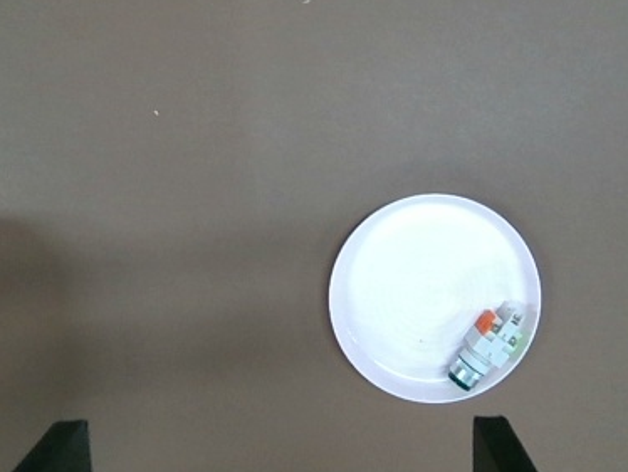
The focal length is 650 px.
1. Tell me the distance from the viewpoint to the surface at x=261, y=7. In millimetres, please.
approximately 570 millimetres
2. Camera-to-surface at x=74, y=199 range, in millimetres?
approximately 597 millimetres
3. Find the depth of the surface at x=79, y=0. In millimetres, please.
approximately 578 millimetres
4. depth from camera for the surface at x=188, y=224
In millimetres, please.
approximately 594 millimetres
5. How far away does the surface at x=449, y=410 sit from the point where this was shot, in millimetres?
approximately 600 millimetres
